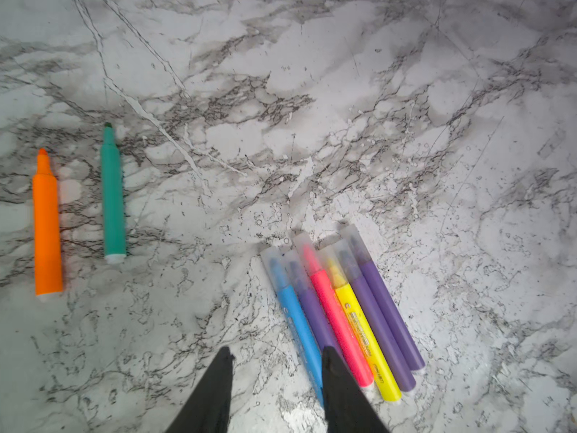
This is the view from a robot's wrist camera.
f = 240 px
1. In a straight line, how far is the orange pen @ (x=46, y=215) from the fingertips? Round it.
roughly 22 centimeters
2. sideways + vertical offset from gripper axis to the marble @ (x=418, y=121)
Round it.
17 centimeters right, then 6 centimeters up
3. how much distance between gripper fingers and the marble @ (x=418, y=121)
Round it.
roughly 29 centimeters
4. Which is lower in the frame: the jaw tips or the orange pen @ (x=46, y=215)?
the jaw tips
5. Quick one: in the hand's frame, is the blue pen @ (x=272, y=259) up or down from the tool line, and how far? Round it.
4 centimeters down
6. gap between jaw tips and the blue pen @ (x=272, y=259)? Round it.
roughly 12 centimeters
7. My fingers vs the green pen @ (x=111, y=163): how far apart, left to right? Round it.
14 centimeters left
